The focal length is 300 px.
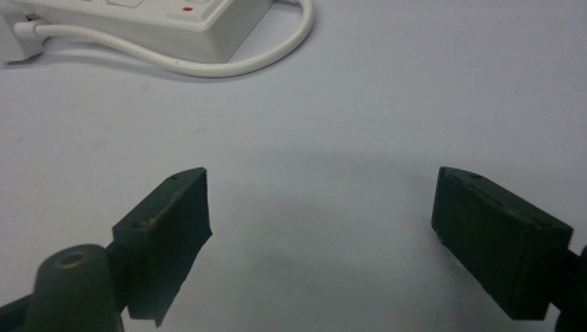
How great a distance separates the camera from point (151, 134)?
158 mm

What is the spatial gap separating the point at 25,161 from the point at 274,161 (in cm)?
14.5

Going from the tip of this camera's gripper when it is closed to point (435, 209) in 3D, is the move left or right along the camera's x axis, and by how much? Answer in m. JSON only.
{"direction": "right", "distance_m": 0.035}

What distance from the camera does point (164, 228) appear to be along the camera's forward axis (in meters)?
0.070

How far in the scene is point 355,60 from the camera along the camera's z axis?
15.9 centimetres

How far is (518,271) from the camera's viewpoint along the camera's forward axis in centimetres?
6.4

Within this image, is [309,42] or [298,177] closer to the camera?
[298,177]

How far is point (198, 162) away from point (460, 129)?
0.385 ft

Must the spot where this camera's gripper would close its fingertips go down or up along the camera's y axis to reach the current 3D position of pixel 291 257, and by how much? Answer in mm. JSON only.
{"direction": "down", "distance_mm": 26}

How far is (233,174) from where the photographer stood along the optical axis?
13.5cm

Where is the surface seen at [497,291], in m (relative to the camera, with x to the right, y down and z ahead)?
(0.047, 0.029, 0.069)

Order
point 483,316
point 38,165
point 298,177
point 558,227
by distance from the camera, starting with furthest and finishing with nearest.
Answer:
point 38,165 > point 298,177 > point 483,316 > point 558,227

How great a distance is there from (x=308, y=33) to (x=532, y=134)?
4.84 inches

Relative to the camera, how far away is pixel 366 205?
0.116 m

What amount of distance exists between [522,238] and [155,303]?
0.263ft

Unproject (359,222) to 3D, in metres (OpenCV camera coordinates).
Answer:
(0.025, 0.021, 0.113)

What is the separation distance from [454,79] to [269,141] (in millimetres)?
92

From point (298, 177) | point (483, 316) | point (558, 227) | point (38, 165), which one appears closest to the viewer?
point (558, 227)

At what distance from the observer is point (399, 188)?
11.7 centimetres

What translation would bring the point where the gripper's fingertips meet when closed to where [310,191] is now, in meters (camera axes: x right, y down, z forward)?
(-0.001, 0.002, 0.011)

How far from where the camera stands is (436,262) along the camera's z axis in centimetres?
10.1

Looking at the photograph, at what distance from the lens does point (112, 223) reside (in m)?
0.133

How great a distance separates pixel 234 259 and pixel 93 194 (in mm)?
83

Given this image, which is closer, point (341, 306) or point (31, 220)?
point (341, 306)

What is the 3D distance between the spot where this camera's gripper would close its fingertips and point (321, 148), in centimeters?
2.7

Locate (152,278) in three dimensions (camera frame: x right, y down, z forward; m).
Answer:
(-0.031, 0.025, 0.066)

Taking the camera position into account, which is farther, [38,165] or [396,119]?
[38,165]
